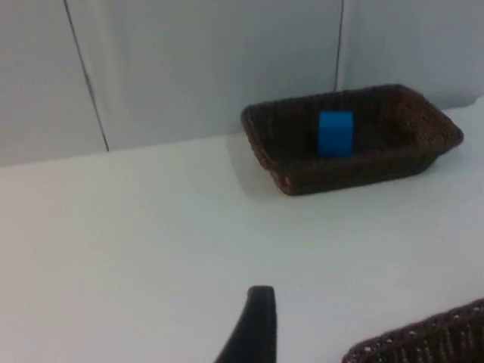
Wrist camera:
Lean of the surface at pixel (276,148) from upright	90 deg
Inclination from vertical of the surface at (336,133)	3 deg
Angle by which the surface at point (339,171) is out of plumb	28 deg
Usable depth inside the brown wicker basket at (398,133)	2.2 inches
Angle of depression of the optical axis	37 deg
